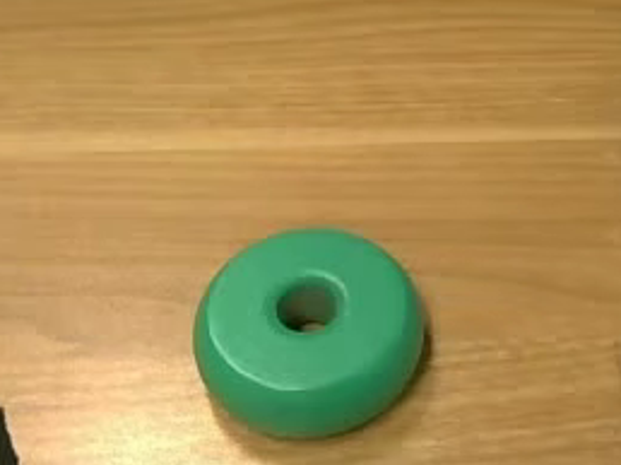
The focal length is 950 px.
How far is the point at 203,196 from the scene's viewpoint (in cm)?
29.8

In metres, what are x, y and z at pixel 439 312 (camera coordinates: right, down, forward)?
(0.036, 0.022, 0.262)

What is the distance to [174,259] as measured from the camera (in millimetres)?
281

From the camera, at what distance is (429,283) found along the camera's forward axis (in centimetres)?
26.8

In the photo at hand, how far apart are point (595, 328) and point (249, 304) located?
9.3 centimetres

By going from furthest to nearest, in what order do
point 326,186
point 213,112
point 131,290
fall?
point 213,112
point 326,186
point 131,290

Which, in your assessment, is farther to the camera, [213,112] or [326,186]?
[213,112]

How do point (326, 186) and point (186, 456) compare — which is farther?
point (326, 186)

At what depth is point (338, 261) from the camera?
9.85 inches

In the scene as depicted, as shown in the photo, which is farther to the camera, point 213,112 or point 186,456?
point 213,112

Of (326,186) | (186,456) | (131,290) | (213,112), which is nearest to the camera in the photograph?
(186,456)

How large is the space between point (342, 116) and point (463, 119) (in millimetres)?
41

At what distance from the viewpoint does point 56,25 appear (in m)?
0.363

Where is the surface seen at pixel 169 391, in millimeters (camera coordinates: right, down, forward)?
(-35, 40, 252)

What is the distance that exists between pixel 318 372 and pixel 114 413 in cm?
5.6

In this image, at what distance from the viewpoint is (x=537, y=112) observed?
31.2 cm

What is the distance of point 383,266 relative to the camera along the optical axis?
24.8 cm

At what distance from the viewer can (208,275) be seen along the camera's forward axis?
0.276m

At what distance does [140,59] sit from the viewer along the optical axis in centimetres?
34.5

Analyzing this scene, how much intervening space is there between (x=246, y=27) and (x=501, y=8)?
0.098 meters

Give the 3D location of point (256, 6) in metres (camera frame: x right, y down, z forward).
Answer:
(-0.021, -0.087, 0.363)

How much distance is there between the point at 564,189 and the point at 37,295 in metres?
0.157

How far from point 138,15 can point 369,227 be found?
14.1 centimetres
